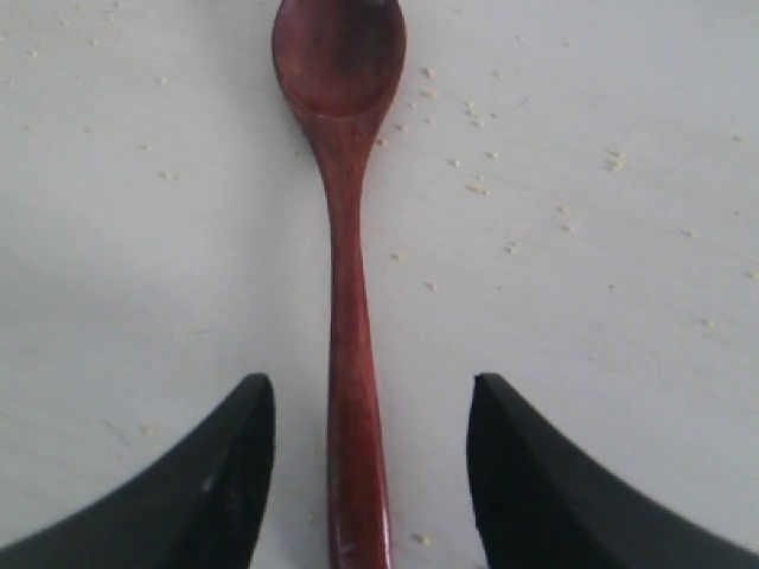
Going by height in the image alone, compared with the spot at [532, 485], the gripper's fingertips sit higher.
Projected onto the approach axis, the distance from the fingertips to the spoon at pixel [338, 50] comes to 9 cm.
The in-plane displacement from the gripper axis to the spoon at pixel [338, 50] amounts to 1 cm to the left and 7 cm up.
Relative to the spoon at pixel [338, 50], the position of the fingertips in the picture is lower.
